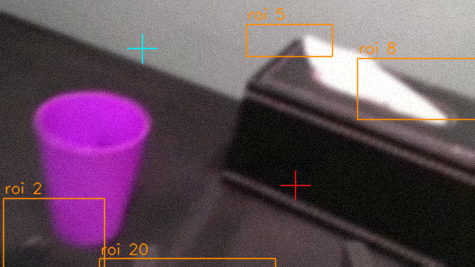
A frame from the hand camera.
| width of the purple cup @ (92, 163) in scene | 2.2 inches. |
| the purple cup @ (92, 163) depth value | 9.4 inches. |
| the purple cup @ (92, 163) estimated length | 3.8 inches. |
